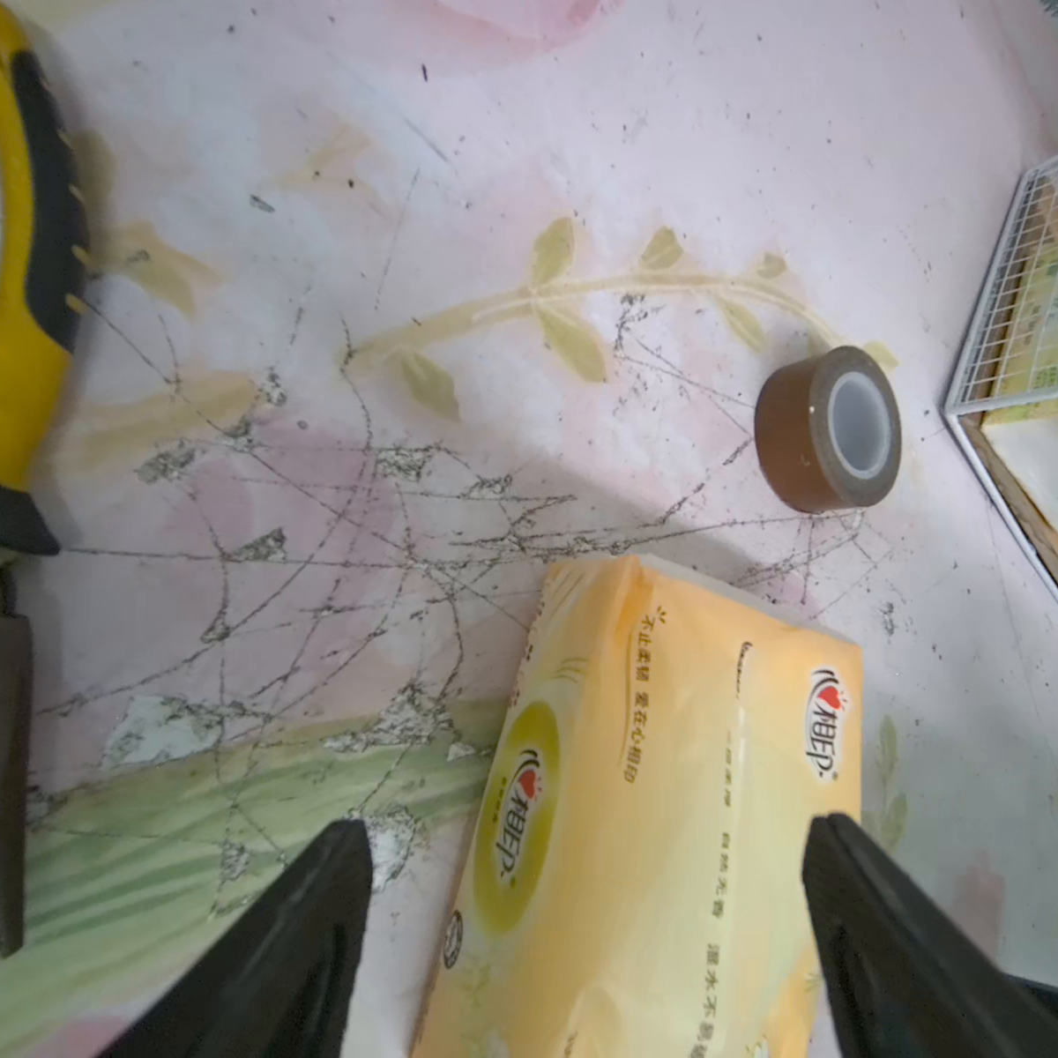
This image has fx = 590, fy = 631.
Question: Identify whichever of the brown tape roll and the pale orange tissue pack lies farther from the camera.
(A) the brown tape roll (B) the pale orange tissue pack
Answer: A

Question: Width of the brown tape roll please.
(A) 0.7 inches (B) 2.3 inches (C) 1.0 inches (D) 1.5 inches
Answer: B

